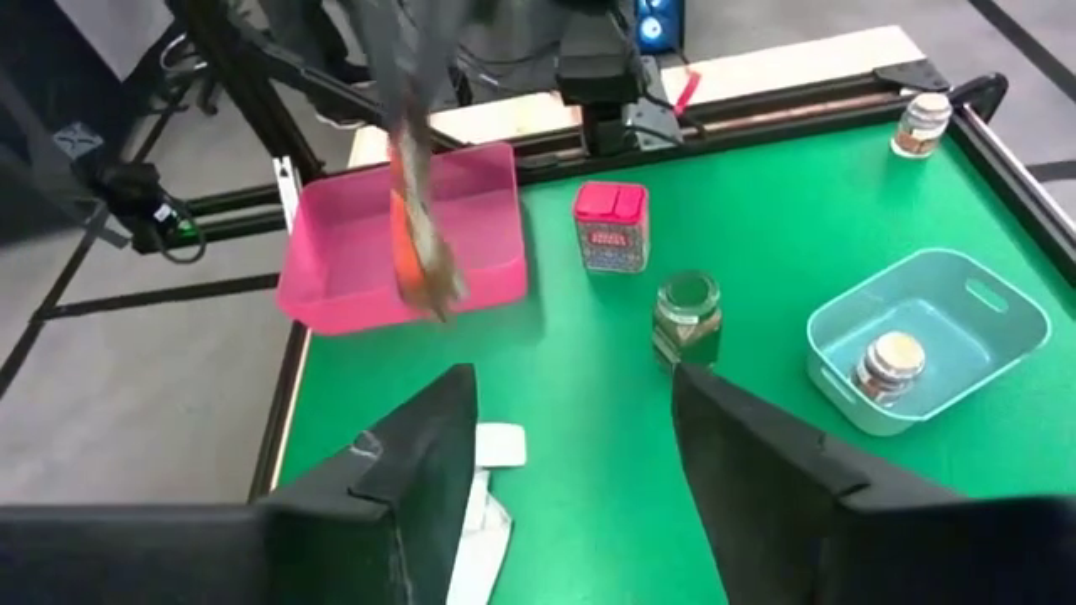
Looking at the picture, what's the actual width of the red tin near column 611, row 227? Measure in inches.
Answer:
Around 2.6 inches, I'd say.
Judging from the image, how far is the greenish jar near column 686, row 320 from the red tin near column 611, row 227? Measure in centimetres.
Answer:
~14.6 centimetres
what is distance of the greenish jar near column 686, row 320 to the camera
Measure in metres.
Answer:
It's roughly 0.402 metres from the lens.
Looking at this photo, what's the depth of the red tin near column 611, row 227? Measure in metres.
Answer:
It's roughly 0.516 metres from the lens.
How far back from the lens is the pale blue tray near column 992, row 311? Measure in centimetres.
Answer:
Estimated at 42.8 centimetres.
